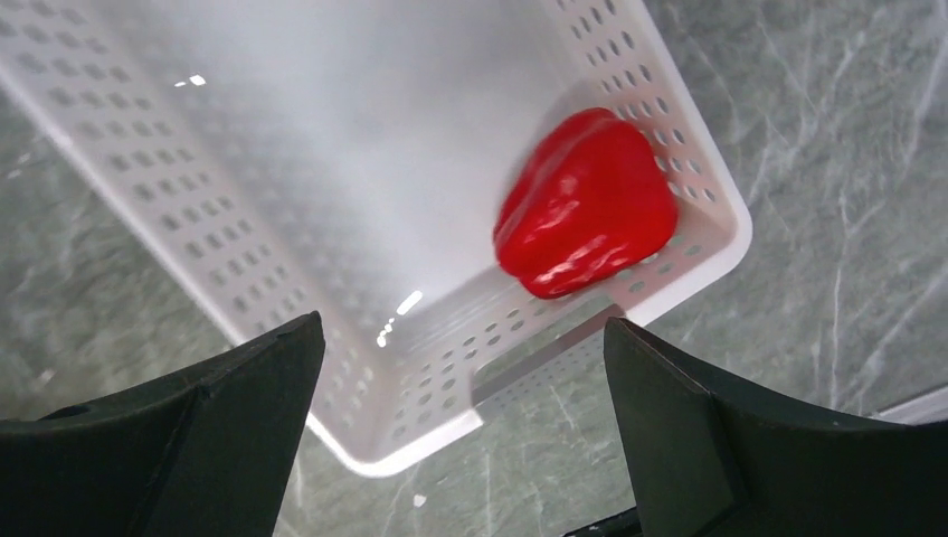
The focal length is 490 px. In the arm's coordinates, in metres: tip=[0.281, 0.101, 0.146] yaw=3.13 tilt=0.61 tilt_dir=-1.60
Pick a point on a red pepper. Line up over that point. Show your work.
Red pepper: at (587, 218)
Going straight down, the gripper lands at: (471, 238)
Gap right in the image ≈ 0.053 m
Gap up in the image ≈ 0.022 m
Image right, in the arm's axes = (cos(yaw), sin(yaw)) = (cos(3.13), sin(3.13)) = (-1.000, 0.012)
Image up, in the arm's axes = (-sin(yaw), cos(yaw)) = (-0.012, -1.000)
Move = gap right × image right + gap up × image up = 0.053 × (-1.000, 0.012) + 0.022 × (-0.012, -1.000) = (-0.053, -0.021) m
New position = tip + move = (0.281, 0.101) + (-0.053, -0.021) = (0.228, 0.080) m
Distance to move = √((-0.053)² + (-0.021)²) = 0.057 m
Lined up before moving (within 0.02 m)? 0.057 ≥ 0.02, so no
